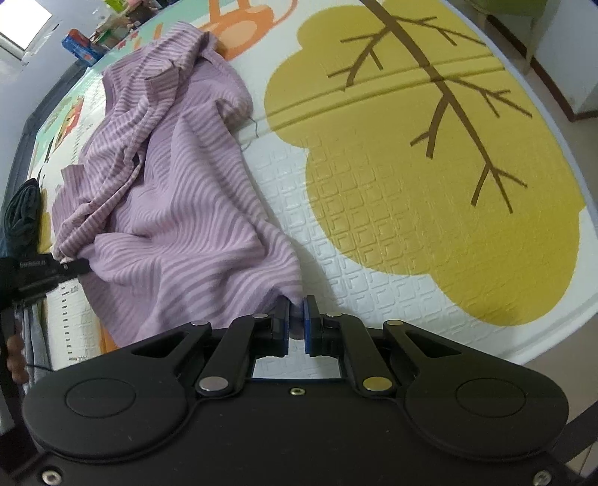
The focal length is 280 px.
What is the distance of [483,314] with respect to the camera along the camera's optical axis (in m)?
0.145

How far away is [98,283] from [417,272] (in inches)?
9.31

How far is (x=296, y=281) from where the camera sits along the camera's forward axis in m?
0.140

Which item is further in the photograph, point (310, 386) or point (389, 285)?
point (389, 285)

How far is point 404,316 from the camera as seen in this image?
159 mm

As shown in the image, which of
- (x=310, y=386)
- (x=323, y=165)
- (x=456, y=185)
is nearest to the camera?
(x=310, y=386)

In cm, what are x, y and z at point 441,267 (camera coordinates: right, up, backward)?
(8.5, -1.4, -15.7)

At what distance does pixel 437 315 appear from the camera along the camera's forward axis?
153 millimetres

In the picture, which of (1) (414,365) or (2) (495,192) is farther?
(2) (495,192)

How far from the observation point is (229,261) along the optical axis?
14.5 centimetres

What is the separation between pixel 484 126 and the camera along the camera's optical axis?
0.162 meters

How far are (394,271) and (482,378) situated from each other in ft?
0.377

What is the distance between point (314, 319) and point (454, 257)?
10.6cm

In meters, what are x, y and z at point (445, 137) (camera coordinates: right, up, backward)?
(0.101, 0.075, -0.169)

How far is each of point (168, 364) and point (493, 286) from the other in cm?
17.7

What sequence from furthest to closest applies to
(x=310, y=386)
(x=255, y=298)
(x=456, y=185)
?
(x=456, y=185), (x=255, y=298), (x=310, y=386)

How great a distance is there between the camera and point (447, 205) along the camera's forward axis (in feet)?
0.533

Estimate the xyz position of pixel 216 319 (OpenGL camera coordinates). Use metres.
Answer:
(-0.047, -0.041, -0.143)

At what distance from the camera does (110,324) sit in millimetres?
175

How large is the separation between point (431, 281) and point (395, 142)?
9.7 cm

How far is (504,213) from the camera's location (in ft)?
0.494

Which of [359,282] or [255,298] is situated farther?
[359,282]

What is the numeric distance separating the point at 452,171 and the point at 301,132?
113mm
